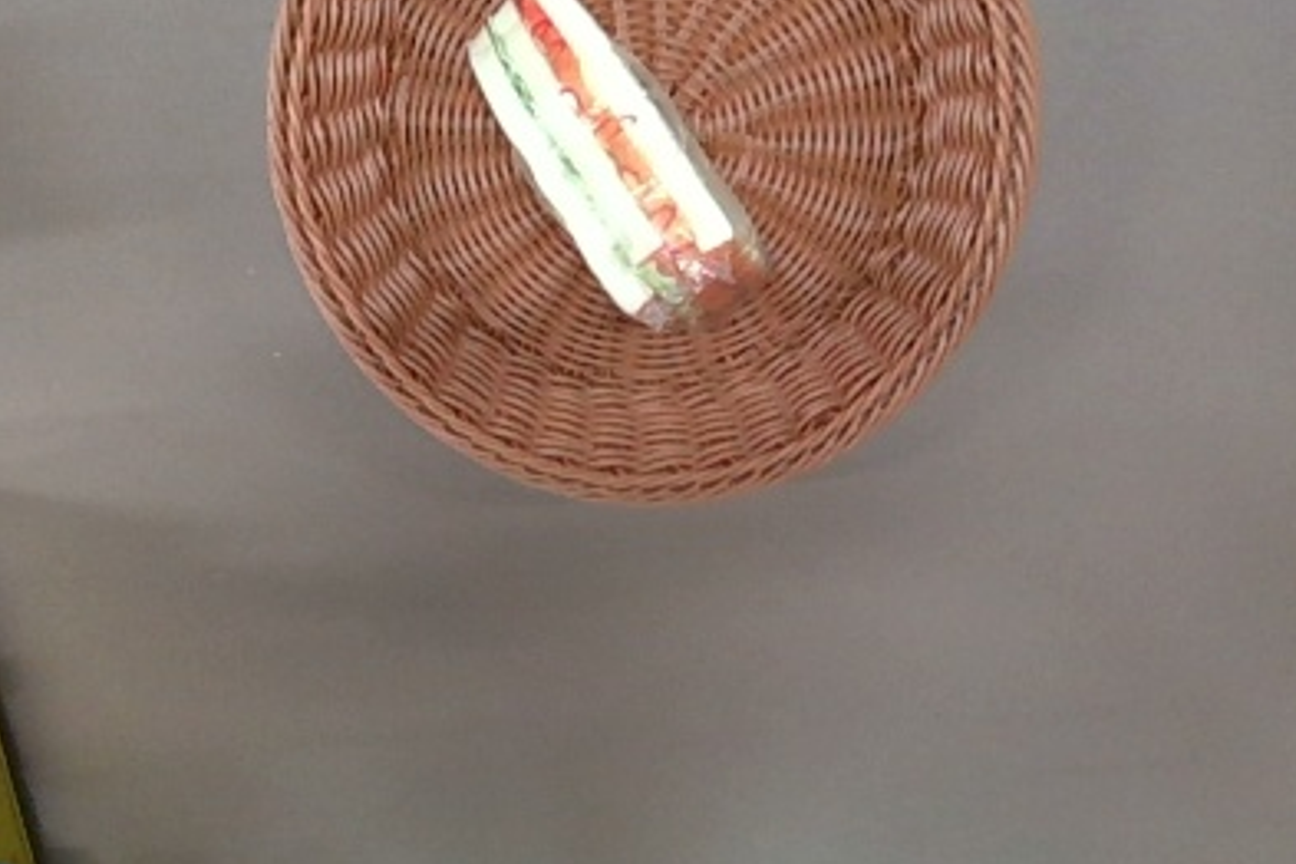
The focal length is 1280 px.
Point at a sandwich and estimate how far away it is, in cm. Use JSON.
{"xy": [611, 146], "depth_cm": 44.8}
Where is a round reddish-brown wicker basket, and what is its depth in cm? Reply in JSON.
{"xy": [400, 206], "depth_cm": 53.7}
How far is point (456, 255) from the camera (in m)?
0.544
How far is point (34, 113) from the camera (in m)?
0.535
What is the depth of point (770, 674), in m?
0.629
